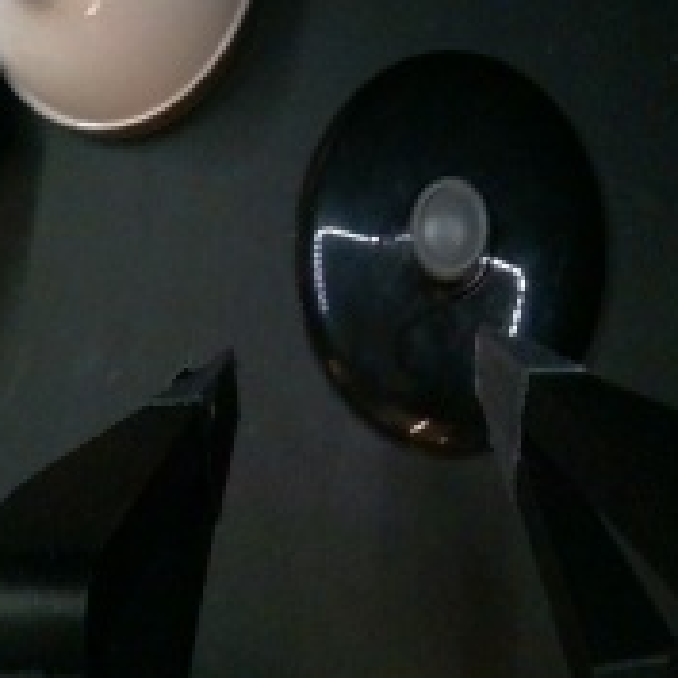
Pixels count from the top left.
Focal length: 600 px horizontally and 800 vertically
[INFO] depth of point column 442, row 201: 20.7 centimeters.
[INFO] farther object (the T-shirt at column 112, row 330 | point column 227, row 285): T-shirt not found.
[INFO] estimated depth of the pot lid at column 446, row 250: 20.5 centimeters.
